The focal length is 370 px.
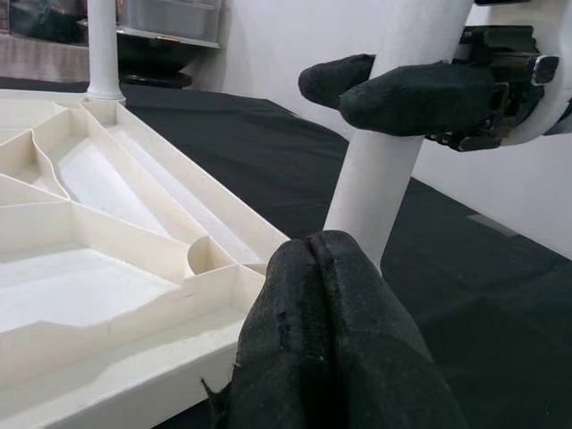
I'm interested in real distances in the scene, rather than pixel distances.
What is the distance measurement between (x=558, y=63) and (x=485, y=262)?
0.934 ft

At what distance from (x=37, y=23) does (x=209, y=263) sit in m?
1.275

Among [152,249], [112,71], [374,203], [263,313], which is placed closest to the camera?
[263,313]

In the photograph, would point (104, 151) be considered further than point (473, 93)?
Yes

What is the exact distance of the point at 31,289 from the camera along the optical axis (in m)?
0.213

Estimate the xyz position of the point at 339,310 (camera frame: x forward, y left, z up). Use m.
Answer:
(0.064, -0.008, -0.017)

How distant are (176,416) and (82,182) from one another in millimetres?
254

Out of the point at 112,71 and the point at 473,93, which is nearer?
the point at 473,93

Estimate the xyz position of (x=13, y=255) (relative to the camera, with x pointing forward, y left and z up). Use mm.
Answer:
(234, 183, -28)

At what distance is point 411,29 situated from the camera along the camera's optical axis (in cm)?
15.4

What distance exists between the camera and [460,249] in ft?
1.380

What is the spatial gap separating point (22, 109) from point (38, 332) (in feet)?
1.324

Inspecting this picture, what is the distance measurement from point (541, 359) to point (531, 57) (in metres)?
0.221

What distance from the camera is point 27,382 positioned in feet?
0.486

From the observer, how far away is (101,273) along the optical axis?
0.235m

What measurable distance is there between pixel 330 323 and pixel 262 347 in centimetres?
1.2

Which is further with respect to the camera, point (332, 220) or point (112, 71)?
point (112, 71)

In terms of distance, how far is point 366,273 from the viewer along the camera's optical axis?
7.2 cm

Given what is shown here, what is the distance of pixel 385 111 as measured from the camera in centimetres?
14.2

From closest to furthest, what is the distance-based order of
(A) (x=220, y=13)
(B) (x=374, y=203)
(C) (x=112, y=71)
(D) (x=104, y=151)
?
(B) (x=374, y=203) → (D) (x=104, y=151) → (C) (x=112, y=71) → (A) (x=220, y=13)

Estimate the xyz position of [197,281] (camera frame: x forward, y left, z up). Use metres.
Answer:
(0.194, 0.052, -0.037)

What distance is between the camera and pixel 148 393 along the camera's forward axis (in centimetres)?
14.4

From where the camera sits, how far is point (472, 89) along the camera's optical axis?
152 mm
